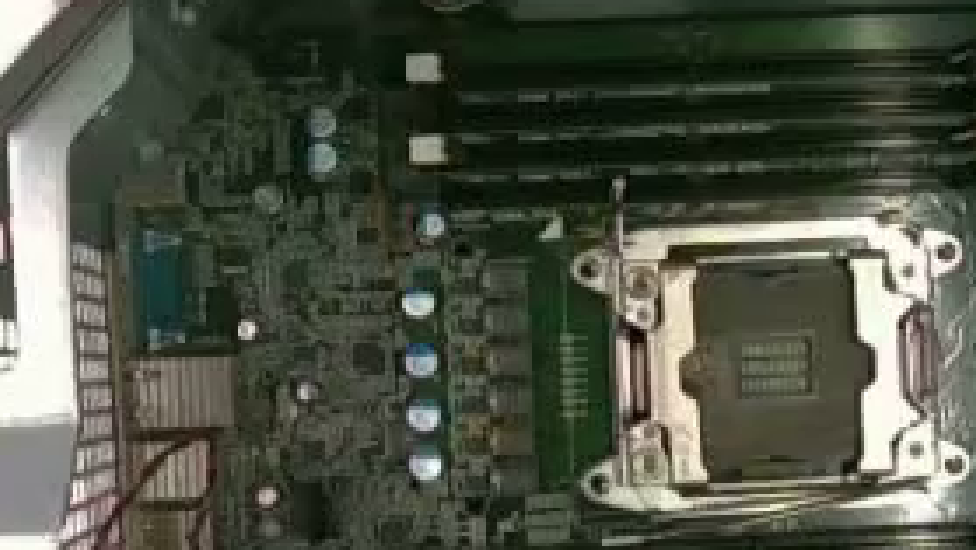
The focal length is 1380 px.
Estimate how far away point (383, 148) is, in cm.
35.2
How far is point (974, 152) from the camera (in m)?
0.355
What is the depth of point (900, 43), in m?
0.355
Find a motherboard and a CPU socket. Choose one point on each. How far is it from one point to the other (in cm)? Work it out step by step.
Motherboard: at (715, 453), depth ≈ 35.7 cm
CPU socket: at (778, 355), depth ≈ 35.7 cm
Difference across the image ≈ 3.0 cm
Depth difference = 35.7 − 35.7 = 0.0 cm
Total distance = √(difference across the image² + depth difference²) = √(3.0² + 0.0²) = 3.0 cm
